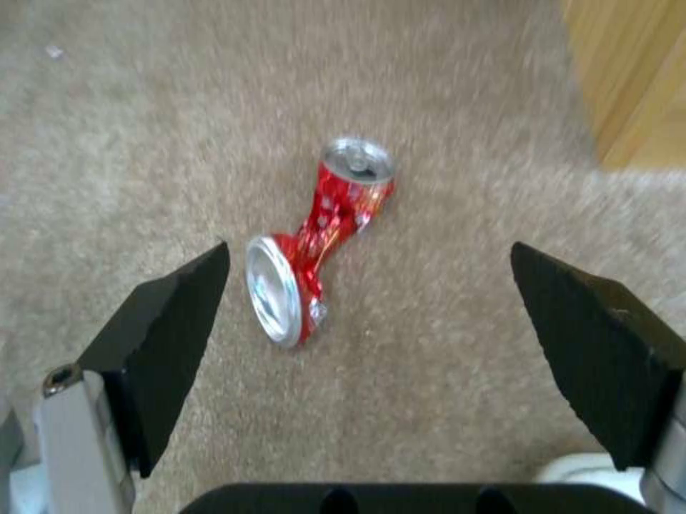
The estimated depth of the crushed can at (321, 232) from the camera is twenty-four centimetres.
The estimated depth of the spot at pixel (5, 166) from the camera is thirty-two centimetres.
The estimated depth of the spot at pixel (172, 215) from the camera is twenty-eight centimetres.
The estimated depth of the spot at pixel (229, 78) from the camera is thirty-three centimetres.
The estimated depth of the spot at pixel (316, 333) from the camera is twenty-three centimetres.
